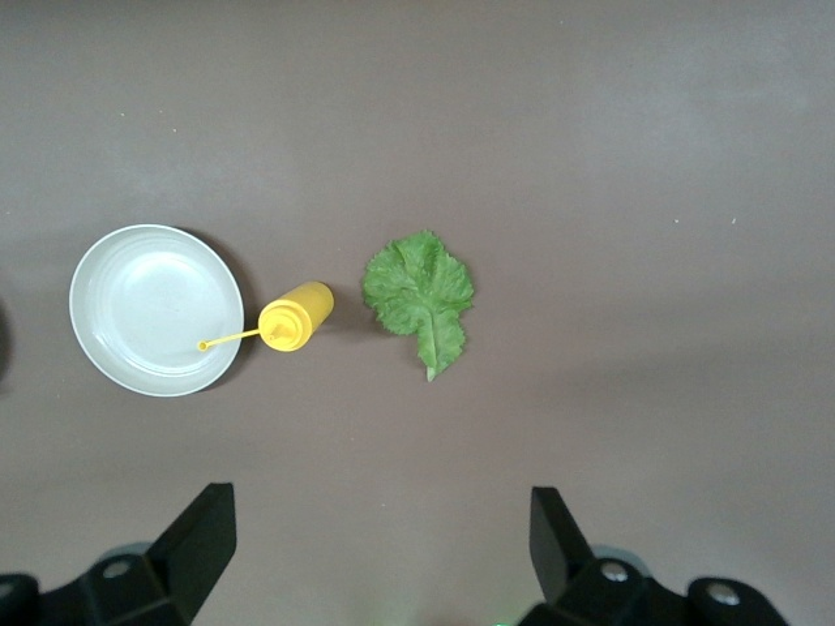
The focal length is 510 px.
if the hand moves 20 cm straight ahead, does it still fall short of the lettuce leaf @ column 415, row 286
Yep
